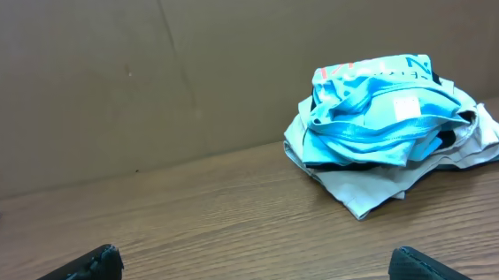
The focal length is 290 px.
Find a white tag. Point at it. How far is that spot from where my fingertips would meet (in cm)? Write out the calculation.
Where the fingertips would meet: pixel (254, 261), depth ≈ 9.5 cm
White tag: pixel (405, 104), depth ≈ 32.8 cm
Ahead = object depth - fingertip depth = 32.8 - 9.5 = 23.3 cm
Right of the fingertips ≈ 17.4 cm
Down from the fingertips ≈ -9.4 cm
Total distance = √(ahead² + right² + down²) = √(23.3² + 17.4² + (-9.4)²) = 30.6 cm
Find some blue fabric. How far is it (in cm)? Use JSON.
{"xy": [358, 133], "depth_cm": 34.3}
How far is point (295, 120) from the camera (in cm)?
51.9
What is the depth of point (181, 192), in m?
0.53
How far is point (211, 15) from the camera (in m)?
0.51
